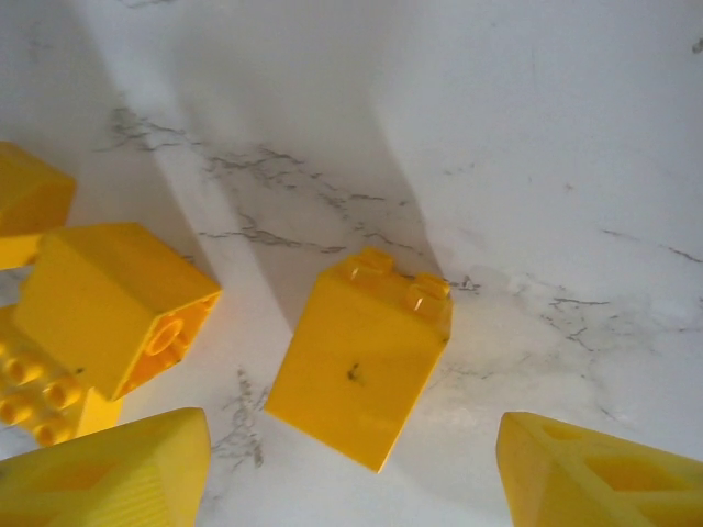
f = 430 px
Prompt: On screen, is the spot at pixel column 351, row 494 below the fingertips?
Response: yes

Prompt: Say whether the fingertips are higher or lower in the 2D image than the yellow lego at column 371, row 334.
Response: lower

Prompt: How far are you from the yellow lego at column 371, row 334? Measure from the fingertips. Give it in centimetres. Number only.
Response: 2.2

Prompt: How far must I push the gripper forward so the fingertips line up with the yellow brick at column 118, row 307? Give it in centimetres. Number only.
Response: 2.5

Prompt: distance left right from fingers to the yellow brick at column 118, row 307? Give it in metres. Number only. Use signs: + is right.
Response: -0.060

